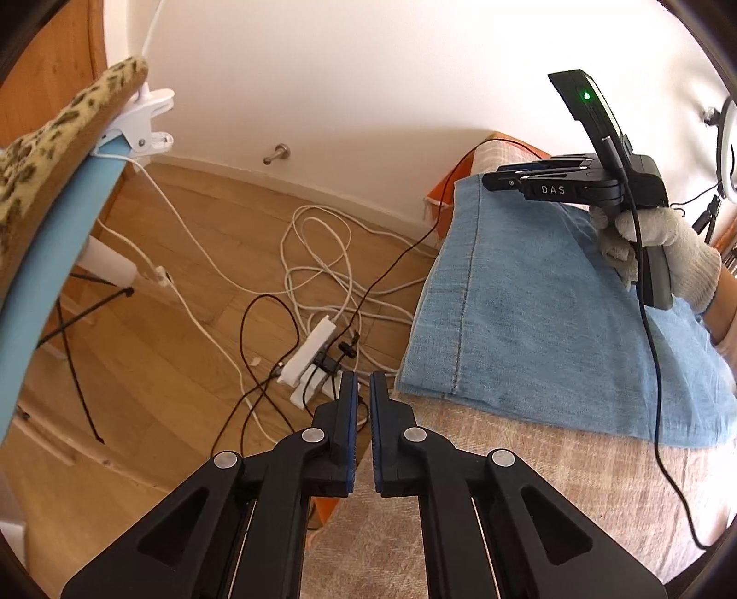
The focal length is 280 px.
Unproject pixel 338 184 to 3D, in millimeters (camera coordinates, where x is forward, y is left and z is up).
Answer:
(664, 63, 308)

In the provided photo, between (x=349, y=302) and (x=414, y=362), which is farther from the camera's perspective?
(x=349, y=302)

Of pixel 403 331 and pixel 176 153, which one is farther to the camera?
pixel 176 153

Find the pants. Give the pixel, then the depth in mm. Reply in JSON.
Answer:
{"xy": [544, 322], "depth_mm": 152}

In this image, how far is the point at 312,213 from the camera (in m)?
0.701

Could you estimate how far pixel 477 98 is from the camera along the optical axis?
387 millimetres

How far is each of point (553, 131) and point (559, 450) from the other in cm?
53.2

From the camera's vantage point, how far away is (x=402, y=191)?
0.616 metres

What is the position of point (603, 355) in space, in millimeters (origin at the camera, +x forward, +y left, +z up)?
(139, -164, -33)

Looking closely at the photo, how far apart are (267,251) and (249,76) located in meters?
0.453

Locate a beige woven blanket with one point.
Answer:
[587,477]

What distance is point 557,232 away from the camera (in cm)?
19.4

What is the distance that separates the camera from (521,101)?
35.0 centimetres

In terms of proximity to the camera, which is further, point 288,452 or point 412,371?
point 412,371

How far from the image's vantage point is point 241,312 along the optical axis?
0.526m

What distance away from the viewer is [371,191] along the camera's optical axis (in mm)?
650

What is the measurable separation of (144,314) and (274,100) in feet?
1.890

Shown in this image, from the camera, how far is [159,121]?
0.648m

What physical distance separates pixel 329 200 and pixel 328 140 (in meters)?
0.166
